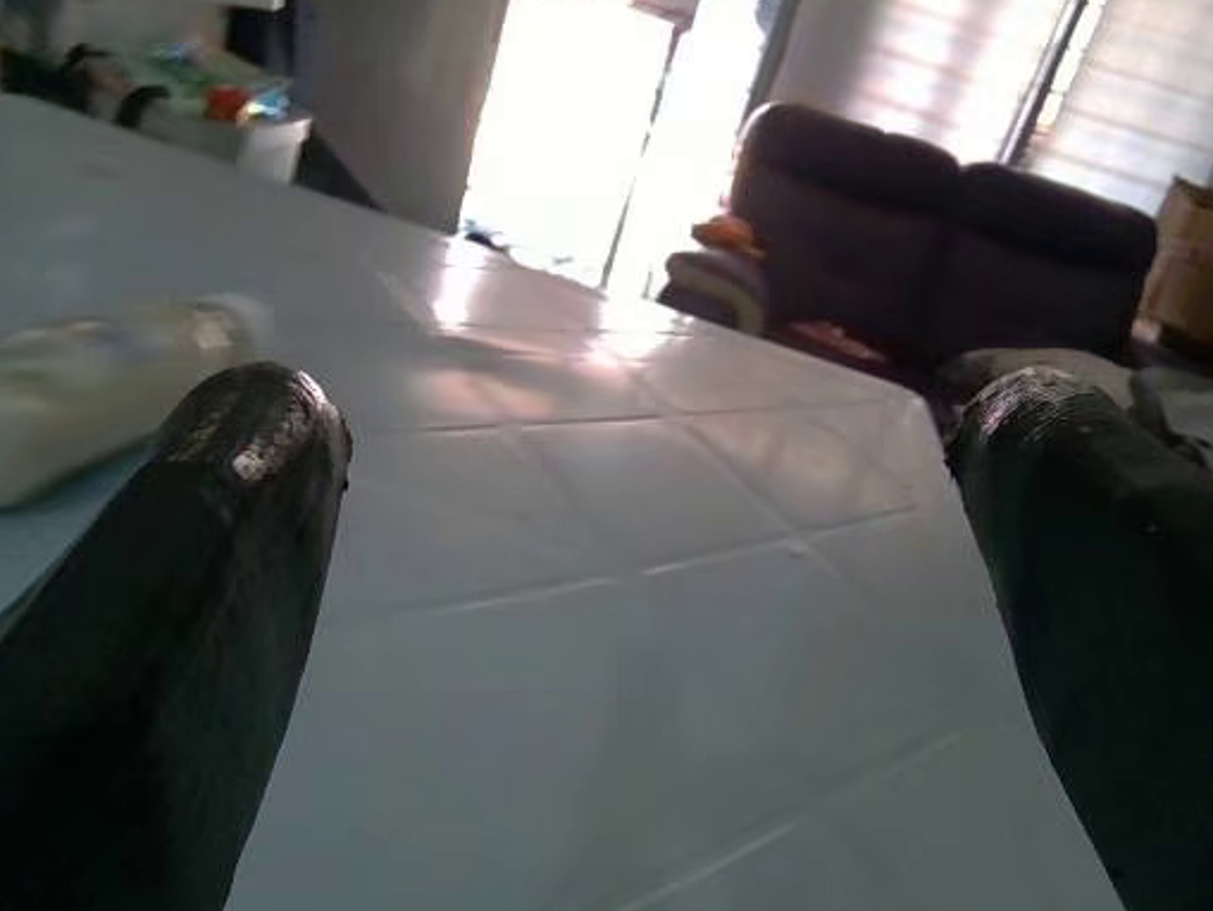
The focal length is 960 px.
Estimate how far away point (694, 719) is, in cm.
25.5
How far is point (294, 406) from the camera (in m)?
0.087
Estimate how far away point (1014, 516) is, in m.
0.088
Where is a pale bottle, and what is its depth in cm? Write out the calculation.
Position in the image: (32, 397)
Opposite edges: (55, 321), (80, 472)
Span in pixels = √((80 − 55)² + (472 − 321)²) = 153 px
Actual span ≈ 4.3 cm
Depth = focal length × actual span / span in pixels = 960 × 4.3 / 153 = 27.0 cm
